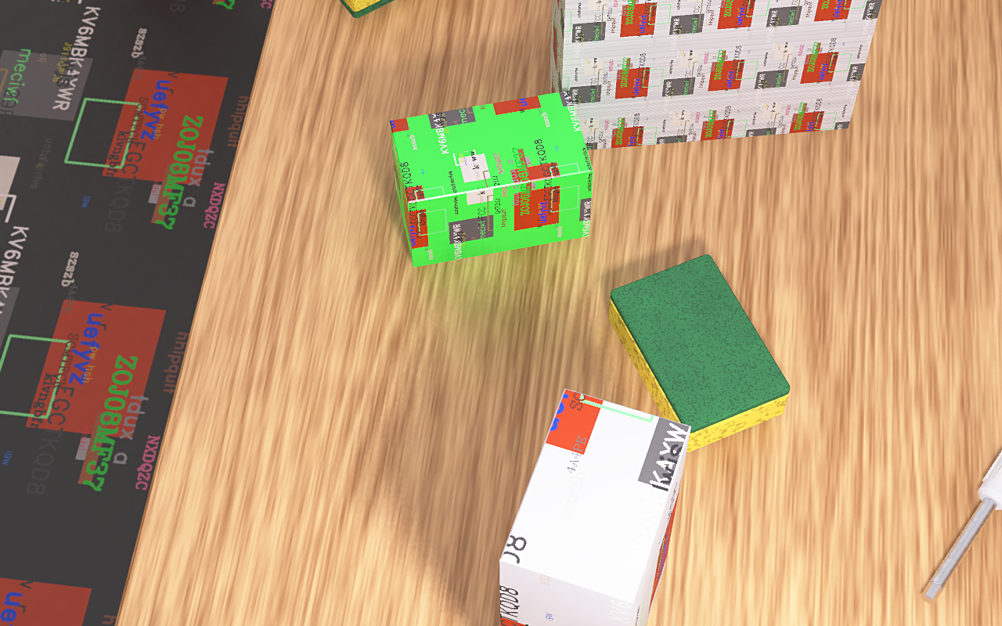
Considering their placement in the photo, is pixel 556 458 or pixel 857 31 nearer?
pixel 556 458

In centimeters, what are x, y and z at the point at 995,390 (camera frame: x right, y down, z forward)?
(30.3, 4.7, 107.4)

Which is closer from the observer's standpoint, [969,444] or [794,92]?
[969,444]

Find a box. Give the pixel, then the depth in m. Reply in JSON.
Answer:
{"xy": [594, 518], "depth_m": 0.838}

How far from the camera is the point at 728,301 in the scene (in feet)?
3.513

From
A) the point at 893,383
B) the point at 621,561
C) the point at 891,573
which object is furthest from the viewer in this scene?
the point at 893,383

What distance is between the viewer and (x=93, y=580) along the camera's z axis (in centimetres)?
189.2

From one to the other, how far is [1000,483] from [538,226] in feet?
1.056

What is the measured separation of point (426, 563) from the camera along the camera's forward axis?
3.331 feet

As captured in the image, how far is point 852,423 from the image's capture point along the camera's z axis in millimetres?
1062

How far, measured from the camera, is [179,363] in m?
2.033

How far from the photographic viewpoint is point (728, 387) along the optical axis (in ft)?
3.410

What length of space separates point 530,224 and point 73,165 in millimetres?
1216

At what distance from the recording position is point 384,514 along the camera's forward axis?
1032mm

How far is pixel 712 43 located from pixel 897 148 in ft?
0.548

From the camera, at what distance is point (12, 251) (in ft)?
6.943

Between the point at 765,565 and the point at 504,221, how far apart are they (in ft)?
0.878

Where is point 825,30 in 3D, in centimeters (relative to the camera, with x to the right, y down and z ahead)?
(20.2, -17.6, 108.9)
